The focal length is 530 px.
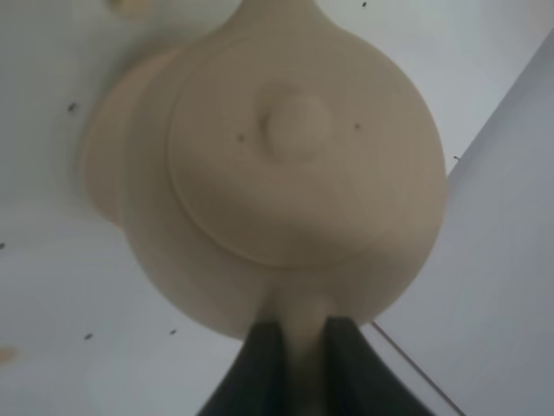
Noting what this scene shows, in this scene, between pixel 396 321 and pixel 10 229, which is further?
pixel 396 321

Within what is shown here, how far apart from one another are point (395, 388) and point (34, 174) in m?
0.200

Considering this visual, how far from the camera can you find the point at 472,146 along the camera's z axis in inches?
18.01

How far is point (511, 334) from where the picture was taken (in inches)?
16.74

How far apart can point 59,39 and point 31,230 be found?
92 mm

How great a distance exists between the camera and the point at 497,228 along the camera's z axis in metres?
0.451

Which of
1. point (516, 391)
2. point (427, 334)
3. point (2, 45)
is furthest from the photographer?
point (427, 334)

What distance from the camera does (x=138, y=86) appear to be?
23.2cm

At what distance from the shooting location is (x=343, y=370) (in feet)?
0.303

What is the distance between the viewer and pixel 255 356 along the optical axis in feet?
0.320

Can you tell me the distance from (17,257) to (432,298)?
1.133ft

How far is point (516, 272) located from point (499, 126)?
0.125 metres

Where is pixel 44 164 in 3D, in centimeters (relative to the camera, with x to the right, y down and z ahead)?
(-10.3, -1.9, 23.5)

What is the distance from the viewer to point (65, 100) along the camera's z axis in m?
0.224

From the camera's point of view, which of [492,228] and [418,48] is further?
[492,228]

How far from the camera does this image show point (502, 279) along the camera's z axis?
0.439 m

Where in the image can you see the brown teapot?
(293, 164)

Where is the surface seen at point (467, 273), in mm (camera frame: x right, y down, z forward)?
(162, 56, 458)
